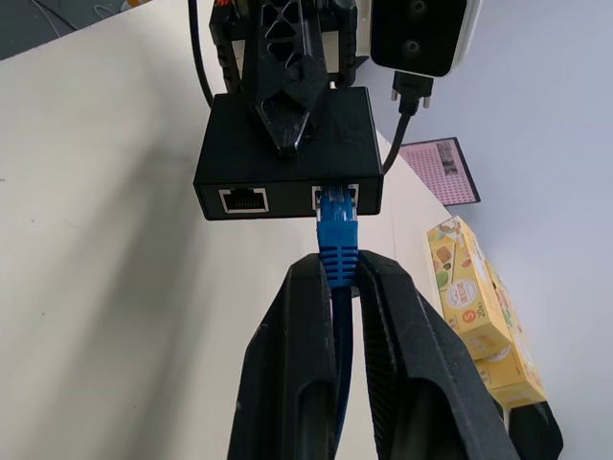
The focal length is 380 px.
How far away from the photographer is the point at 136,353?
18.5 cm

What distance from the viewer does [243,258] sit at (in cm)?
27.0

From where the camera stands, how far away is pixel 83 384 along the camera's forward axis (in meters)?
0.16

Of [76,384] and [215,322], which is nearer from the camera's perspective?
[76,384]

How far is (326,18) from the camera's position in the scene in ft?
0.49

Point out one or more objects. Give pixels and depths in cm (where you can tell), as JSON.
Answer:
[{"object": "plugged-in bright-blue Ethernet cable", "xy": [335, 241]}, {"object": "small matte-black plastic box", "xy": [345, 144], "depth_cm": 12.0}]

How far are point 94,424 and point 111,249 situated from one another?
0.09 meters

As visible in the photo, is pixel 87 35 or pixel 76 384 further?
pixel 87 35

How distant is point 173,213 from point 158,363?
96 mm

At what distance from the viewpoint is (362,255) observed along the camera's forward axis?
97 millimetres

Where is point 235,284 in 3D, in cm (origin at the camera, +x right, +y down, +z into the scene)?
(-4.4, 3.6, 25.3)

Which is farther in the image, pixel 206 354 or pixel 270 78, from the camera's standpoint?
pixel 206 354

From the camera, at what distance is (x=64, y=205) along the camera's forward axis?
0.634ft

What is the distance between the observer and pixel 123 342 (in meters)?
0.18

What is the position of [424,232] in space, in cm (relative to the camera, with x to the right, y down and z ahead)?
(20.4, 0.4, 62.6)

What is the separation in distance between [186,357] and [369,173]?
0.488 ft

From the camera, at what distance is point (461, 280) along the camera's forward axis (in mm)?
521
